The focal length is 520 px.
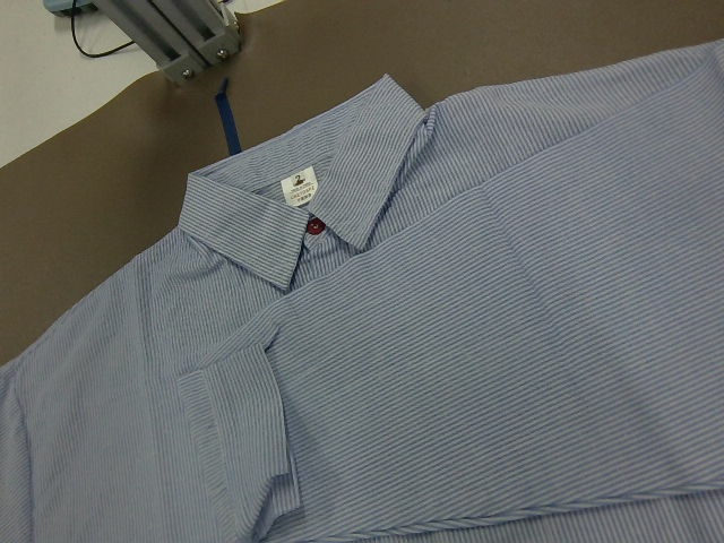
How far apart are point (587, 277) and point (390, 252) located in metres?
0.114

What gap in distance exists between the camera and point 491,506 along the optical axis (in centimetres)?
26.4

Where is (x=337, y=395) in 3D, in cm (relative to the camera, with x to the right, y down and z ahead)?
(-1.5, 7.5, 31.1)

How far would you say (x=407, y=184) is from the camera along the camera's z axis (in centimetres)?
33.9

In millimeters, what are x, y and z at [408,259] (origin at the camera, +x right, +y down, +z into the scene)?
(28, -6, 321)

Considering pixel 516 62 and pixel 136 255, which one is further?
pixel 136 255

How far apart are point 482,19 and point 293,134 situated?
15.3 centimetres

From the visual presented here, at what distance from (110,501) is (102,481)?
0.050 ft

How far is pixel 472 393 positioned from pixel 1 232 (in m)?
0.431

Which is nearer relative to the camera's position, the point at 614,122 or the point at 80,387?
the point at 614,122

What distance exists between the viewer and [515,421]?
272 millimetres

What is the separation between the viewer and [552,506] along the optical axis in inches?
9.98

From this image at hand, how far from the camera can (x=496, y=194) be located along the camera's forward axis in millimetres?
314

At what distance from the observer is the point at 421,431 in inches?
11.33

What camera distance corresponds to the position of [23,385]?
399 mm

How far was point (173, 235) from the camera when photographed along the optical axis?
1.290ft

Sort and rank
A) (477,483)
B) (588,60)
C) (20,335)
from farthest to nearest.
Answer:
(20,335), (588,60), (477,483)

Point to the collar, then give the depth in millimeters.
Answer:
(284, 226), 358 millimeters
